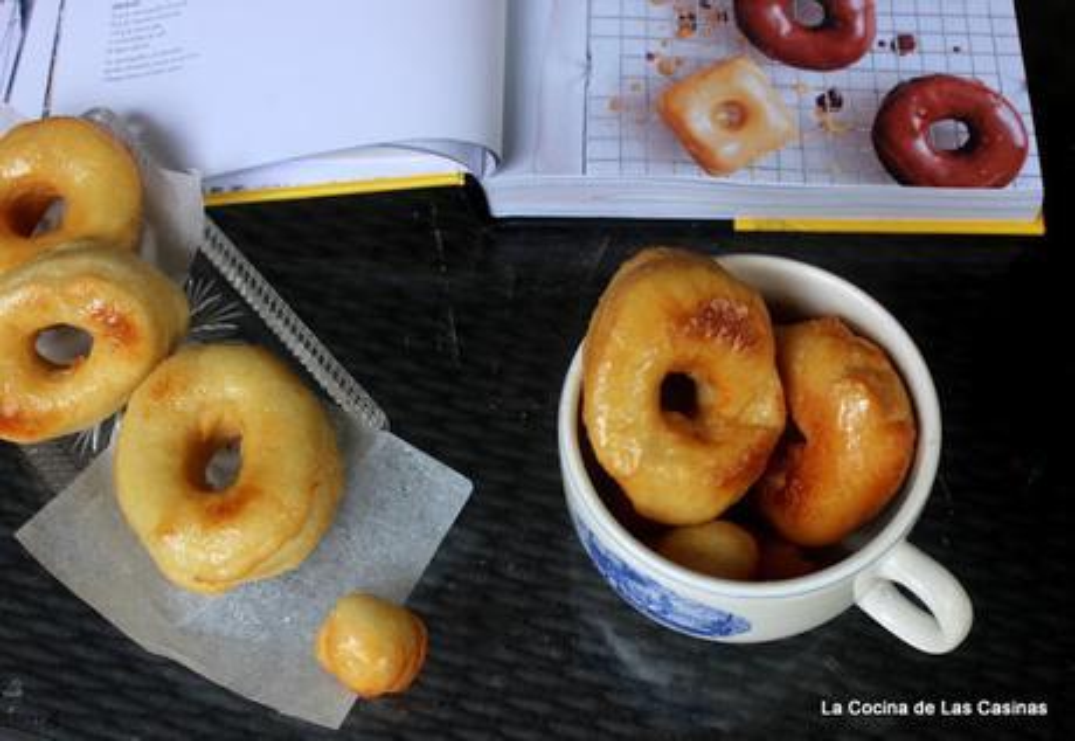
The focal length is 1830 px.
Input: Report the longest visible dimension of the doughnut at 681,386.
[1] 126 millimeters
[2] 200 millimeters
[3] 79 millimeters
[4] 49 millimeters
Output: 3
Input: Estimate depth: the teacup filled with doughnuts at 756,454.
[1] 166 millimeters
[2] 525 millimeters
[3] 933 millimeters
[4] 296 millimeters
Output: 2
Input: How wide is the white ceramic cup at 830,583, so I know how far to open the claw?
[1] 107 millimeters
[2] 53 millimeters
Output: 1
Input: The teacup filled with doughnuts at 756,454 — how wide is it in reality?
[1] 157 millimeters
[2] 56 millimeters
[3] 79 millimeters
[4] 111 millimeters
Output: 4
Input: the cup handle at 924,587 how wide
[1] 33 millimeters
[2] 18 millimeters
[3] 109 millimeters
[4] 60 millimeters
Output: 1
Input: From the doughnut at 681,386, how far is the white ceramic cup at 830,583?
[1] 81 millimeters
[2] 40 millimeters
[3] 20 millimeters
[4] 166 millimeters
Output: 1
